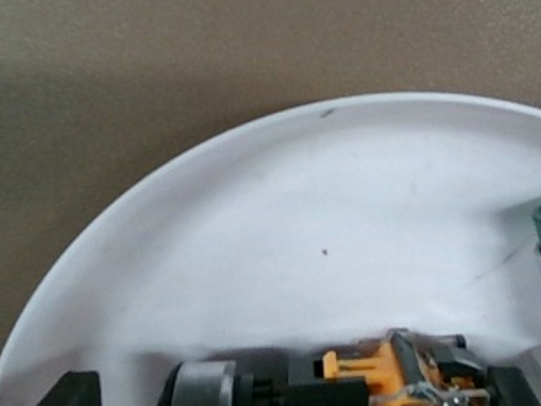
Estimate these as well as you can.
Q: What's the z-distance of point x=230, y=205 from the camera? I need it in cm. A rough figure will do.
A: 15 centimetres
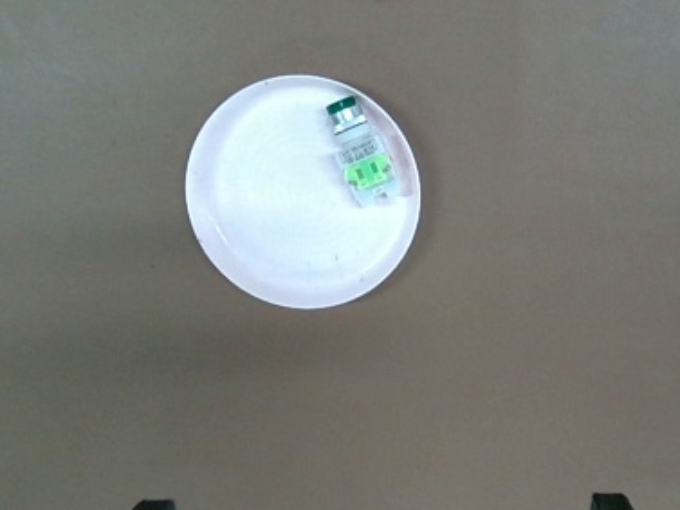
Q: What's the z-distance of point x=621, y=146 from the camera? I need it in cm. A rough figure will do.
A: 52 centimetres
